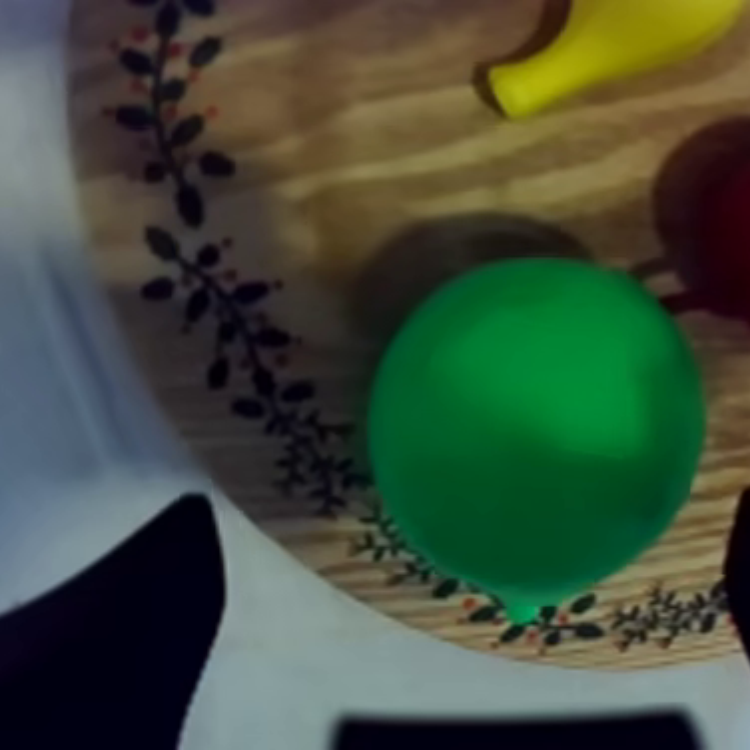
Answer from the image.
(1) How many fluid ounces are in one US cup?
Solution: 8 fluid ounces
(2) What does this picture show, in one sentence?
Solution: A shiny round green object with a small pointed nub sits on a round wood-grain surface with a leafy vine border, with part of a yellow object and part of a dark red object nearby and black gripper parts at the edges.
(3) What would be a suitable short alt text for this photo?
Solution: Green, yellow and dark red objects on a round wood-grain board with a leafy border.
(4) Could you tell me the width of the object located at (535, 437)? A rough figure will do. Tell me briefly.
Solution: About 70 millimeters.
